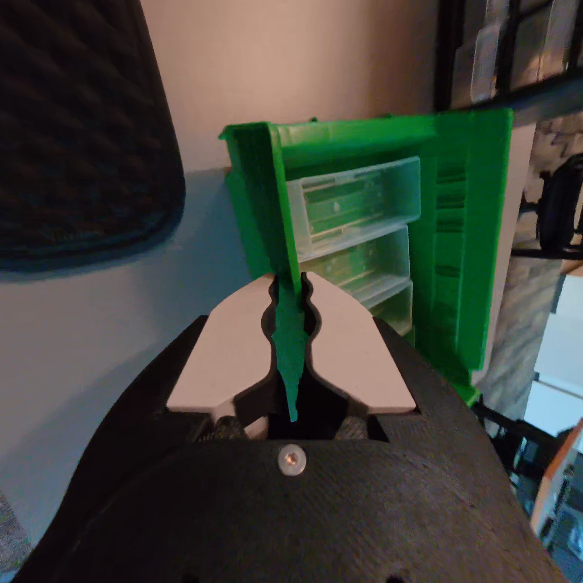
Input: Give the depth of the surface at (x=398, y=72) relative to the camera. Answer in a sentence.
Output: Along the camera's viewing axis, the surface at (x=398, y=72) is 249 mm out.
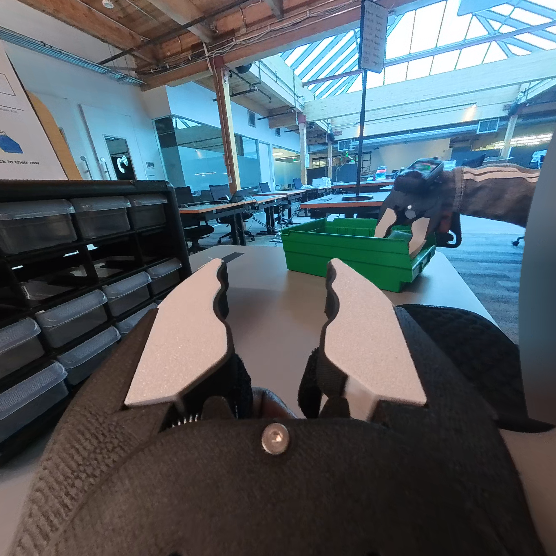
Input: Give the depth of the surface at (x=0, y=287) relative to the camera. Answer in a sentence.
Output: Along the camera's viewing axis, the surface at (x=0, y=287) is 192 mm out.
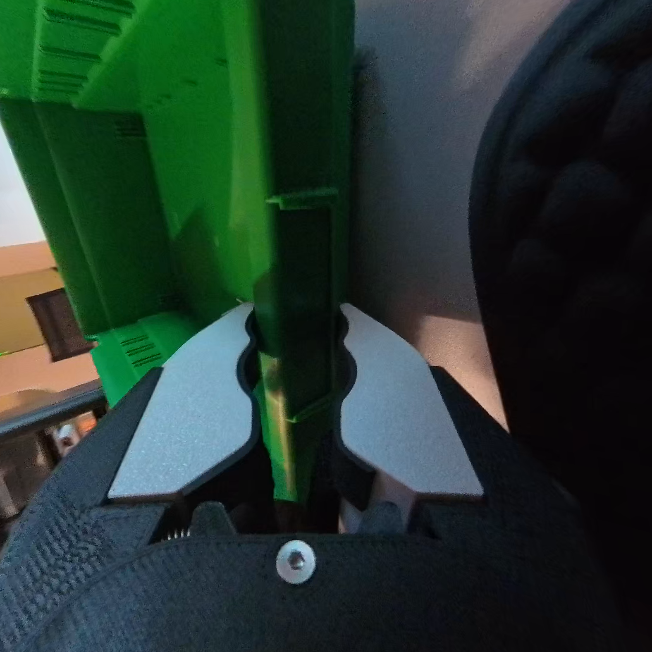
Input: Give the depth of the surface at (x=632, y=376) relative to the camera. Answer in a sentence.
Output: Along the camera's viewing axis, the surface at (x=632, y=376) is 74 mm out.
